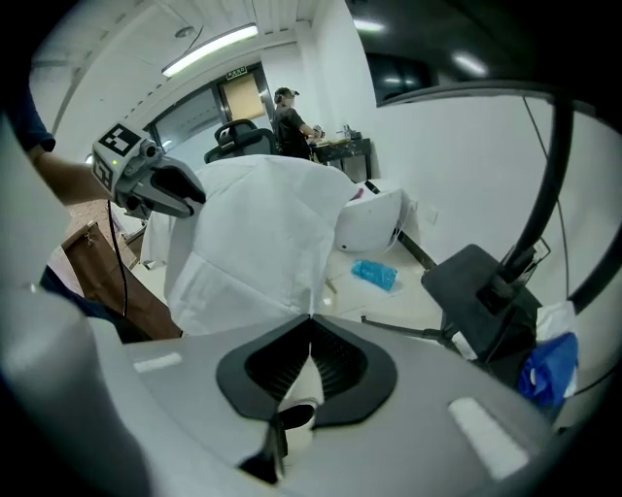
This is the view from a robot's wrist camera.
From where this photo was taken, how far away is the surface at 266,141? 0.735 m.
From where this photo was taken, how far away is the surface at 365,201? 0.921 m.
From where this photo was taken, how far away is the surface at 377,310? 0.812 m.
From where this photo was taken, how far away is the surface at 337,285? 1.021 m.
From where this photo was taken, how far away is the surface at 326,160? 1.213 m.
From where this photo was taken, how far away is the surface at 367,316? 0.796 m.
